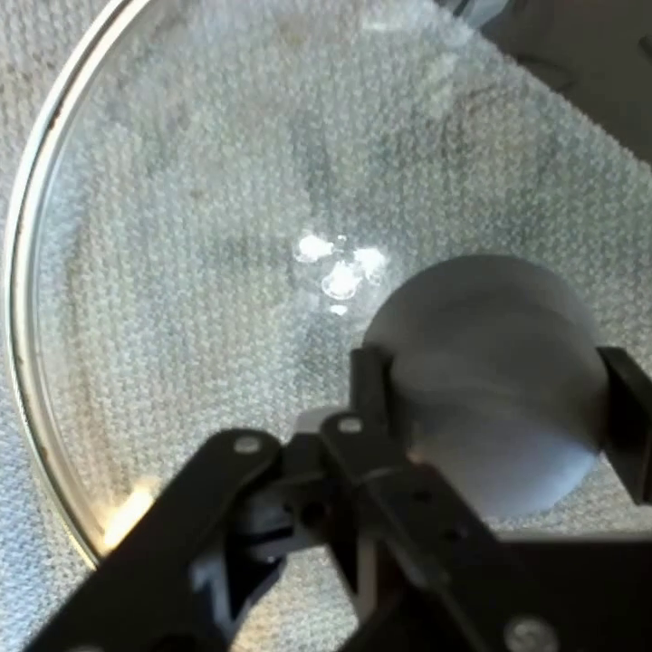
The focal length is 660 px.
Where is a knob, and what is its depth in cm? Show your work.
Location: (503, 317)
Opposite edges: (449, 259), (552, 505)
Size in pixels = √((552 - 449)² + (505 - 259)²) = 267 px
Physical size ≈ 6.4 cm
Depth = focal length · physical size / size in pixels = 660 · 6.4 / 267 = 15.8 cm
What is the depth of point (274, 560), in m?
0.119
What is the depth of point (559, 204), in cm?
20.1
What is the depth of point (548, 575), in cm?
8.9
